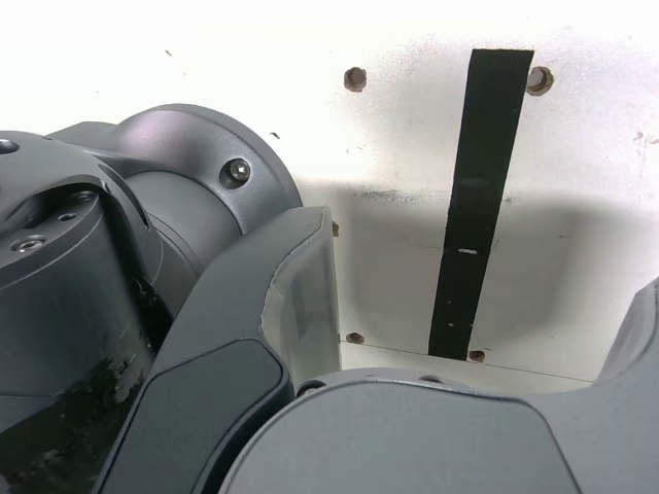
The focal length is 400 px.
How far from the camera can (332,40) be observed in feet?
0.477

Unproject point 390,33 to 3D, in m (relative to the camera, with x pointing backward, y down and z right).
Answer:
(-0.140, -0.075, 0.023)

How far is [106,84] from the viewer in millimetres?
176

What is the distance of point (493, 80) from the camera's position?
140 mm

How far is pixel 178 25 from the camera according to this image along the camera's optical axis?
0.509 ft

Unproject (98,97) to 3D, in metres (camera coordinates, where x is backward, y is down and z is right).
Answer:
(-0.180, -0.068, -0.103)

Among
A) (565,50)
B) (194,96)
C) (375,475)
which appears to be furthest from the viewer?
(194,96)

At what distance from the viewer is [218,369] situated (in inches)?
2.72

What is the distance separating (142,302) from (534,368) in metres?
0.190

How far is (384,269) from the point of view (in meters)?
0.193

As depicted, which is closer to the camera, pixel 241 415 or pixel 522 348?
pixel 241 415

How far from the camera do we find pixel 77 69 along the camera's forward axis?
0.175 metres

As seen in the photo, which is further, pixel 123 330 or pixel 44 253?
pixel 123 330

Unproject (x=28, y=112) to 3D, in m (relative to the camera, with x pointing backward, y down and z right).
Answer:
(-0.194, -0.066, -0.145)

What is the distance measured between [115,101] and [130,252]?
106 millimetres

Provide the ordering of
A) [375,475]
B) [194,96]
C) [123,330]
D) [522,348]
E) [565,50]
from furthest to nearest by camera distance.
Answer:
[522,348] > [194,96] > [565,50] > [123,330] > [375,475]

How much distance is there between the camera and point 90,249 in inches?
3.69

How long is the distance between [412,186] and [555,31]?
7.1 cm

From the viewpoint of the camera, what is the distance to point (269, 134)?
0.170 metres

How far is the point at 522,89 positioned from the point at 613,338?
0.125 metres

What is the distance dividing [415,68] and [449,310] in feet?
0.372

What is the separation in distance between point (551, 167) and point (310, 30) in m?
0.103

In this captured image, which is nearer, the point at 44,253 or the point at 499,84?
the point at 44,253
